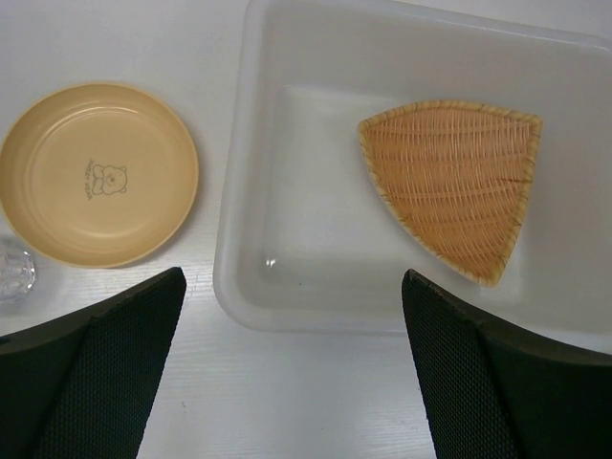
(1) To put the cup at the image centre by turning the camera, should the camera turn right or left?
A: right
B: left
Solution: B
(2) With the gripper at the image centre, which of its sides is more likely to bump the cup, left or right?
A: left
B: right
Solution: A
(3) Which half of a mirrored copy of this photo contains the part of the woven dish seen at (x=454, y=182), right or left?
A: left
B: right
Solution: A
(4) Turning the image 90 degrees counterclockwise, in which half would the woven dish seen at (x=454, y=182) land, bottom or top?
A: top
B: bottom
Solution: A
